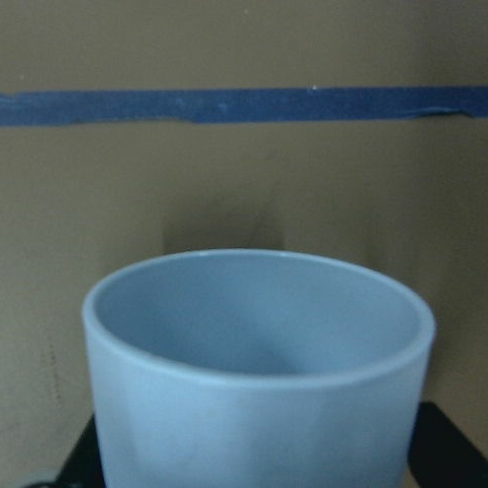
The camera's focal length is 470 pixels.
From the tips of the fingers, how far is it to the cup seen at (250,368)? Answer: Around 2.4 centimetres
